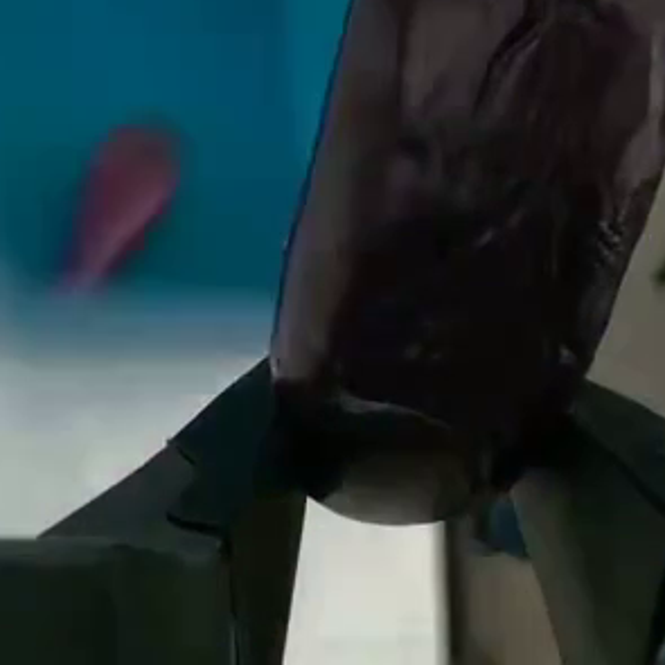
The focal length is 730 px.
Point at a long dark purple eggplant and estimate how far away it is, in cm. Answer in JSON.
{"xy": [521, 43], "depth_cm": 6.2}
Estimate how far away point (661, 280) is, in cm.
188.6
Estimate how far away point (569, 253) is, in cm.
7.1
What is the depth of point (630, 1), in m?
0.06
